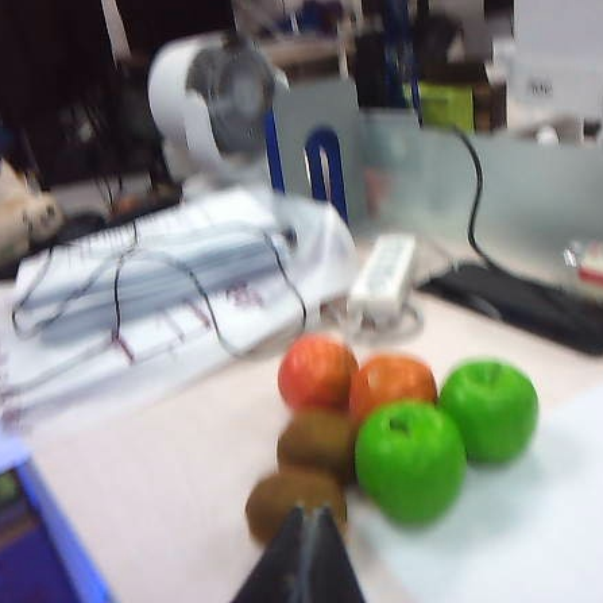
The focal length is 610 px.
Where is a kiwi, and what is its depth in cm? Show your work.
Position in the image: (294, 487)
Edge pixels: (245, 511), (342, 493)
Size in the image = sqrt((342 - 245)**2 + (511 - 493)**2) = 99 px
Actual size ~ 6.7 cm
Depth = focal length * actual size / size in the image = 610 * 6.7 / 99 = 41.3 cm
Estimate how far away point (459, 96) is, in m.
1.104
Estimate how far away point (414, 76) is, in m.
1.050
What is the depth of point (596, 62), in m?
0.855
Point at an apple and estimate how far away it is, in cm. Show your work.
Position in the image: (410, 457)
Edge pixels: (371, 415), (451, 502)
Size in the image = sqrt((451 - 371)**2 + (502 - 415)**2) = 118 px
Actual size ~ 8.2 cm
Depth = focal length * actual size / size in the image = 610 * 8.2 / 118 = 42.4 cm
